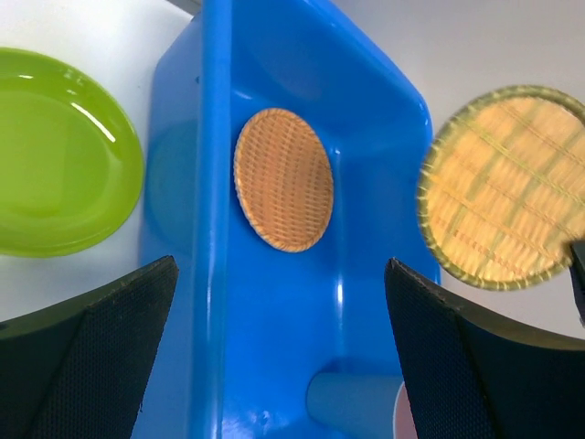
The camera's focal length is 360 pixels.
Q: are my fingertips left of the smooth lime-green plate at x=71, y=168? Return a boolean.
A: False
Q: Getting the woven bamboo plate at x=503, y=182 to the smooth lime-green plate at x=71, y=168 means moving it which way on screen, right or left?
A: left
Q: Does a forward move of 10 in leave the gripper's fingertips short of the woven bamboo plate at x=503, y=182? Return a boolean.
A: False
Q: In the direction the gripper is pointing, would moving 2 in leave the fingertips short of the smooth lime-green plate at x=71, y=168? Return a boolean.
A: True
